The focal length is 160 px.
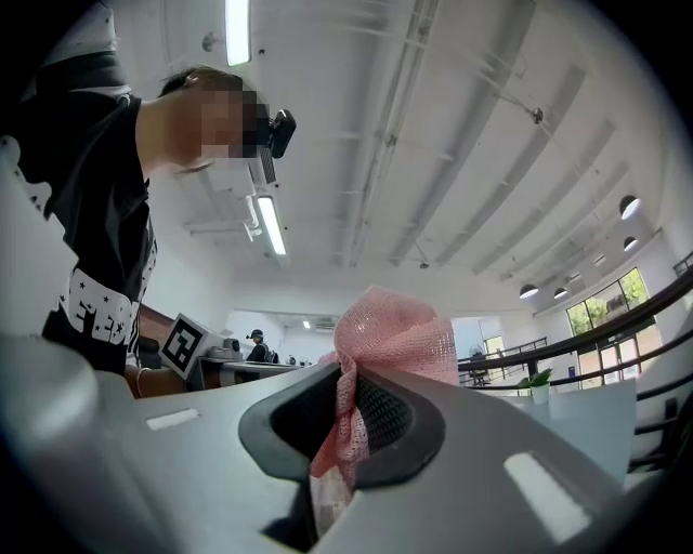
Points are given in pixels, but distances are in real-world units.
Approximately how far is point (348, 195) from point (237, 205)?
6.305 ft

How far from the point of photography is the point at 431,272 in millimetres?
4709

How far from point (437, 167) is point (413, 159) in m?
0.486

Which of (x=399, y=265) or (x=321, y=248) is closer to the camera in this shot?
(x=321, y=248)

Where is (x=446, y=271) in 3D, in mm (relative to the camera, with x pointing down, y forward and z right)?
(-345, 4809, 3325)

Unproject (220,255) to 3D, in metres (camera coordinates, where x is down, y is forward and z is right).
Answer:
(-0.577, 3.127, -2.762)

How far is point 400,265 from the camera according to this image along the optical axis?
4.518 m

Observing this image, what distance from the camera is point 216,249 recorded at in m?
2.955

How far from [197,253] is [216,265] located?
0.595 m

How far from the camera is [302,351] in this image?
669.0 cm

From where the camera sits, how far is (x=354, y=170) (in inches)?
87.83

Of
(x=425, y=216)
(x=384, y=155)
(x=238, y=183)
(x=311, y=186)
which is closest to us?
(x=238, y=183)

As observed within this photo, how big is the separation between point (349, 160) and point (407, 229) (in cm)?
204.7

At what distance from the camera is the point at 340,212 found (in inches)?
115.85

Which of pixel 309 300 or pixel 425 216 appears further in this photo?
pixel 309 300

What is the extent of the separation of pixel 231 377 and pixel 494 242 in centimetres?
580.3

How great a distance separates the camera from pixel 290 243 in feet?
11.691

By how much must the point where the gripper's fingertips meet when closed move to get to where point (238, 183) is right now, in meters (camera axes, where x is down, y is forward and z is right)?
(-1.244, 1.498, -1.267)

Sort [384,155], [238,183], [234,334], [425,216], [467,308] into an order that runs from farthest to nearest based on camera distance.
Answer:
[467,308] > [234,334] > [425,216] > [384,155] > [238,183]

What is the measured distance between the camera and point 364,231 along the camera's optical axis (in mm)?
3144

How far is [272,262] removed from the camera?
4.010 metres

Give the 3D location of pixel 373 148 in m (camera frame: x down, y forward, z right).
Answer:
(-1.783, 1.824, 0.386)

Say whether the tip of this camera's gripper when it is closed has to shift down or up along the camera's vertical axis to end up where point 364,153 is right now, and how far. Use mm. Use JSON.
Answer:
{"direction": "up", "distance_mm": 1810}

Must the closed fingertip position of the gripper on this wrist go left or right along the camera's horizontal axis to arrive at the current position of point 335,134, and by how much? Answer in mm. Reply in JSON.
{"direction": "left", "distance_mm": 115}

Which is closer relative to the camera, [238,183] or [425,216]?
[238,183]

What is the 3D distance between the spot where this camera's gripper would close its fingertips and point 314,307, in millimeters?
3799

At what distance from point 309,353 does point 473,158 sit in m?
7.975
